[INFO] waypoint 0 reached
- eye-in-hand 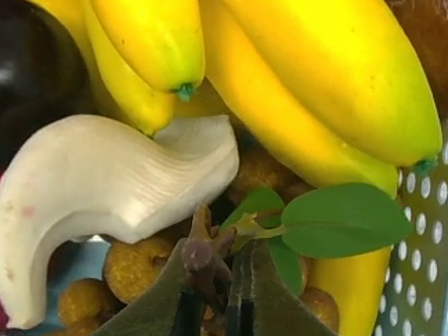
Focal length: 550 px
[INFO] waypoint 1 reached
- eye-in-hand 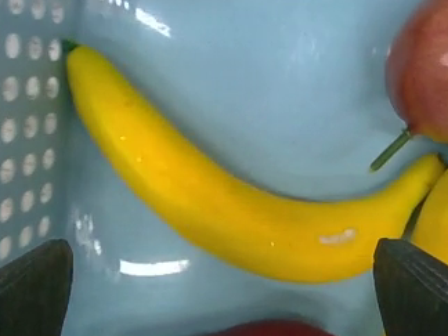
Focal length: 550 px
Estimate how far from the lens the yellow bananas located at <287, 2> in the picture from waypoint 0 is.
That's 14.2 centimetres.
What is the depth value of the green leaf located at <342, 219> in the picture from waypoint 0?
Around 15.7 centimetres.
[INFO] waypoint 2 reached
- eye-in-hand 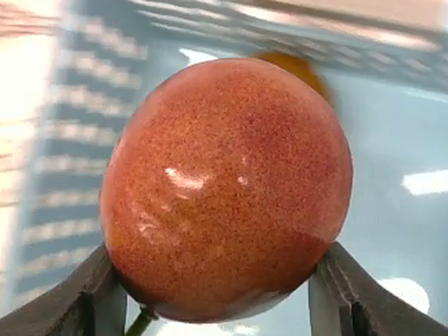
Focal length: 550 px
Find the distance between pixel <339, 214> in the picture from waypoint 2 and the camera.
Looks like 11.9 centimetres.
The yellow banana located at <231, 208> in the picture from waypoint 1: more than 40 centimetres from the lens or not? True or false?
False.
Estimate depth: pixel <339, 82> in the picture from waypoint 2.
That's 27.2 centimetres.
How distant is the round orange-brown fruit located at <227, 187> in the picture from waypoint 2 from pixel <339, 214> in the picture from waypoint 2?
Straight line: 3.0 centimetres.
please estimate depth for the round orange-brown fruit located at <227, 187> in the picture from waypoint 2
Looks like 10.4 centimetres.
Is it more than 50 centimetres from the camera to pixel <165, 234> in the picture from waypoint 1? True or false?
False.
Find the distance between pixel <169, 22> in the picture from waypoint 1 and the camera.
23.5 centimetres from the camera.
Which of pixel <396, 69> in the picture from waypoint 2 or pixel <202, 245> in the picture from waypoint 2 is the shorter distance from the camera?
Pixel <202, 245> in the picture from waypoint 2 is nearer the lens.
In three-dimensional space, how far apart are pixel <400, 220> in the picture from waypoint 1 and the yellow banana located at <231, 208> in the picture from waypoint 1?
It's about 6.9 centimetres.
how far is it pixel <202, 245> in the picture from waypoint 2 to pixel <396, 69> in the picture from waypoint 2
They're about 17.4 centimetres apart.
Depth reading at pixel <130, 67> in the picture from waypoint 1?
Pixel <130, 67> in the picture from waypoint 1 sits about 23.9 centimetres away.
